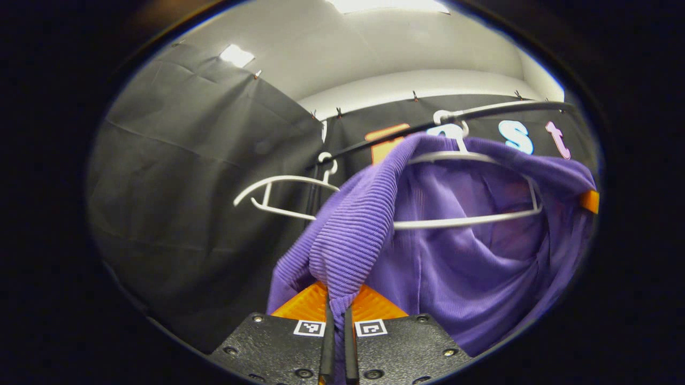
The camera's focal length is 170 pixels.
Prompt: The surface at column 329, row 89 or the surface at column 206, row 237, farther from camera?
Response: The surface at column 329, row 89.

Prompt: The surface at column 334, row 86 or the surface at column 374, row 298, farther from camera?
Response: The surface at column 334, row 86.

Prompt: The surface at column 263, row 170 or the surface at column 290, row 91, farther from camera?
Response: The surface at column 290, row 91.

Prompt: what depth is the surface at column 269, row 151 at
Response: Approximately 75.9cm.

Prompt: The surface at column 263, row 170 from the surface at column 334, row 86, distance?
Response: Approximately 248.2cm.

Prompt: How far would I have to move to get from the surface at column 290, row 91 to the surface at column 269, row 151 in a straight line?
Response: Approximately 245.1cm.

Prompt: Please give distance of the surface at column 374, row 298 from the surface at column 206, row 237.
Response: Approximately 60.5cm.

